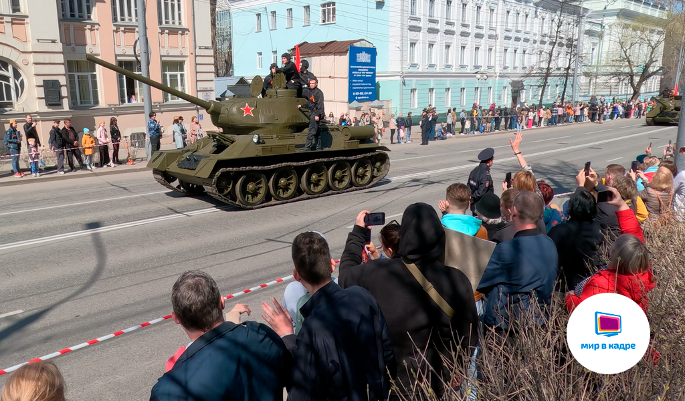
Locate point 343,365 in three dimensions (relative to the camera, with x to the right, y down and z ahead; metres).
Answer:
(0.01, 0.87, 2.92)

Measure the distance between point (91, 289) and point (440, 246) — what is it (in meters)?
5.76

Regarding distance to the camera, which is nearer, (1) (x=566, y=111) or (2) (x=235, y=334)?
(2) (x=235, y=334)

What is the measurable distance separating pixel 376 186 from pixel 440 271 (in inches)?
483

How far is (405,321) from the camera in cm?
327

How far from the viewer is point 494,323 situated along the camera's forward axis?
3.97 metres

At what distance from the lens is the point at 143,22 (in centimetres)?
1781

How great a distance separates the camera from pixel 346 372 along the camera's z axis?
292 cm

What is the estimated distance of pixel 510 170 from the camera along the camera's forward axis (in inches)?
694

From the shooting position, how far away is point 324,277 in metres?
3.21

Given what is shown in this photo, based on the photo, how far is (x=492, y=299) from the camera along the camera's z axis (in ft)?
13.2

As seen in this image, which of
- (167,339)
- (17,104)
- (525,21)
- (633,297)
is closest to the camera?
(633,297)

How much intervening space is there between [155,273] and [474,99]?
3872 centimetres

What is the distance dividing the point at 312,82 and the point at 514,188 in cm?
889

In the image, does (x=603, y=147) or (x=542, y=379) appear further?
(x=603, y=147)

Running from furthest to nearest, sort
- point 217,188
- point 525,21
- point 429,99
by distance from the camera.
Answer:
point 525,21, point 429,99, point 217,188

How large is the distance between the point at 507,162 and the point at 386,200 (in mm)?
7808

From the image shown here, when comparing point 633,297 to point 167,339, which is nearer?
point 633,297

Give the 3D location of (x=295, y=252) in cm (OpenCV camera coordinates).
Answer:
(-28, 31, 328)

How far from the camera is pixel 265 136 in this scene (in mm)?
13109

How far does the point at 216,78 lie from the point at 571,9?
33209 mm

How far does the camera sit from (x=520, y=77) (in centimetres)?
4788

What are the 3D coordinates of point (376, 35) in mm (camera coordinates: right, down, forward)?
(2213, -10802, 36406)
